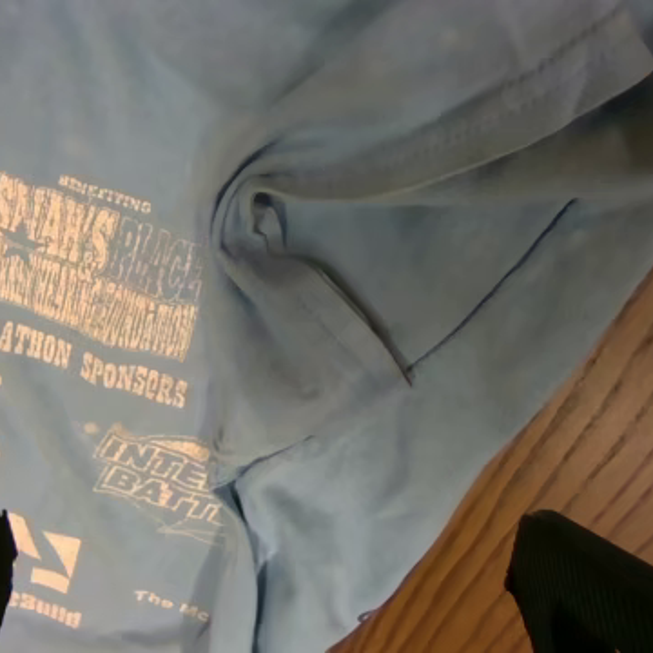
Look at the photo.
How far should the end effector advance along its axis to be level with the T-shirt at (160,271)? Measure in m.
About 0.122 m.

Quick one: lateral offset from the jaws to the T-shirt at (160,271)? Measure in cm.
Left 3.6 cm.

